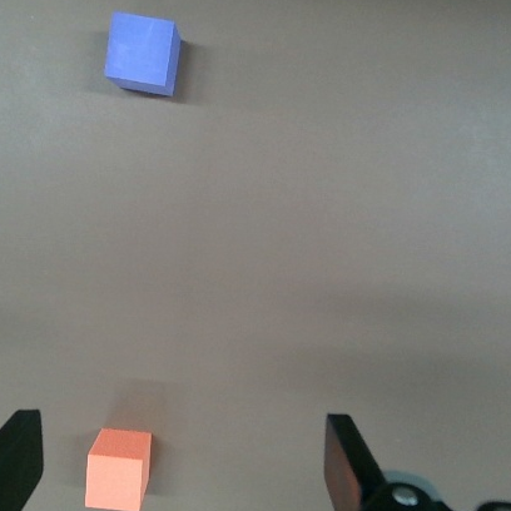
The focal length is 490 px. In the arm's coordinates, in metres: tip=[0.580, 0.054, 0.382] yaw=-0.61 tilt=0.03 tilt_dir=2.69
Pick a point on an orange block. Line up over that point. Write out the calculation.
Orange block: pixel (118, 470)
Going straight down, the gripper lands at: (215, 258)
Error right in the picture ≈ -0.108 m
Error up in the picture ≈ -0.226 m
Picture right, in the arm's axes = (cos(yaw), sin(yaw)) = (cos(-0.61), sin(-0.61)) = (0.820, -0.573)
Picture up, in the arm's axes = (-sin(yaw), cos(yaw)) = (0.573, 0.820)
Move = error right × picture right + error up × picture up = -0.108 × (0.820, -0.573) + (-0.226) × (0.573, 0.820) = (-0.218, -0.123) m
Target = tip + move = (0.580, 0.054) + (-0.218, -0.123) = (0.362, -0.069) m
Length of the move = √((-0.218)² + (-0.123)²) = 0.250 m
Lined up to begin with (within 0.02 m)? 0.250 ≥ 0.02, so no
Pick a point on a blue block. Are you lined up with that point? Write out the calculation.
Blue block: pixel (143, 53)
Going straight down, the gripper lands at: (215, 258)
Error right in the picture ≈ -0.065 m
Error up in the picture ≈ 0.206 m
Picture right, in the arm's axes = (cos(yaw), sin(yaw)) = (cos(-0.61), sin(-0.61)) = (0.820, -0.573)
Picture up, in the arm's axes = (-sin(yaw), cos(yaw)) = (0.573, 0.820)
Move = error right × picture right + error up × picture up = -0.065 × (0.820, -0.573) + 0.206 × (0.573, 0.820) = (0.065, 0.206) m
Target = tip + move = (0.580, 0.054) + (0.065, 0.206) = (0.645, 0.260) m
Length of the move = √(0.065² + 0.206²) = 0.216 m
Lined up (within 0.02 m)? 0.216 ≥ 0.02, so no
